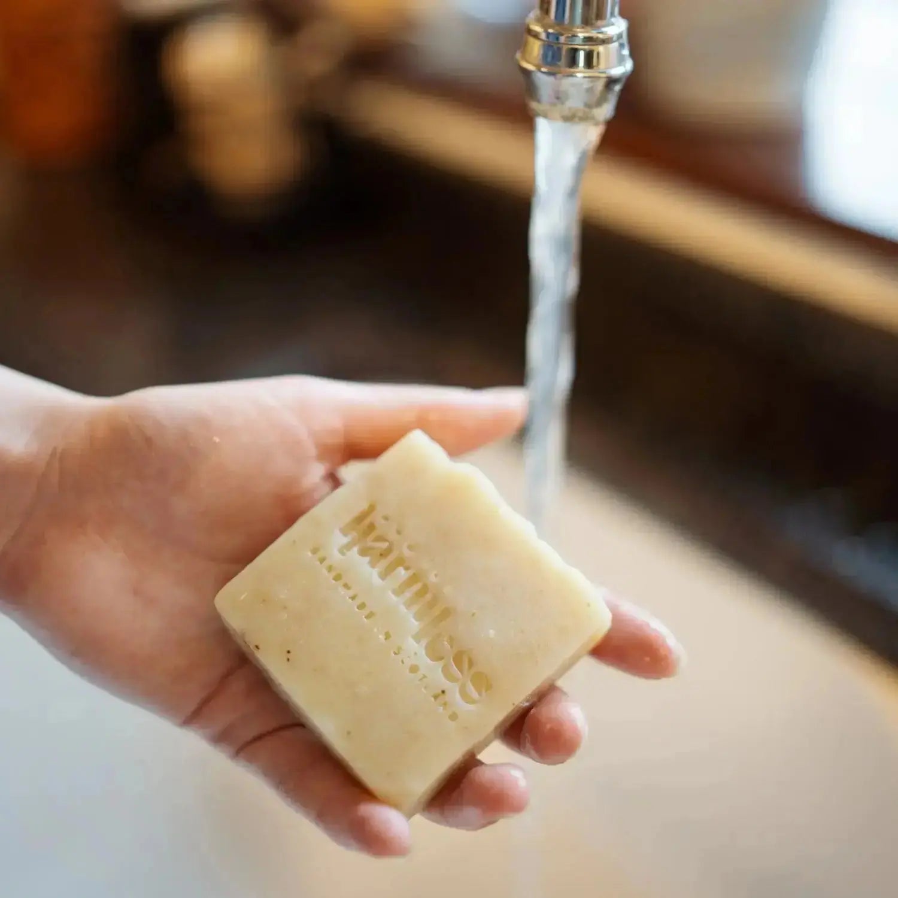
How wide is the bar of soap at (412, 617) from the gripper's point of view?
Just about 76 millimeters.
